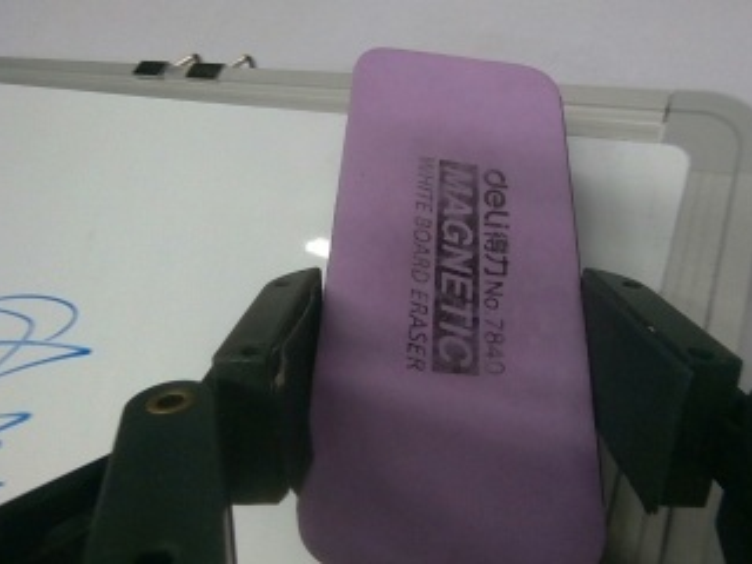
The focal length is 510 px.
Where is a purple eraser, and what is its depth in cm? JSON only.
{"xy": [452, 478], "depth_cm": 7.2}
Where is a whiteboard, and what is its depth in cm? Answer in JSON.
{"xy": [111, 212], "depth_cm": 19.6}
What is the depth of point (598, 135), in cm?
14.4
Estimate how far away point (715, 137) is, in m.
0.131
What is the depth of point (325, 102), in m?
0.184
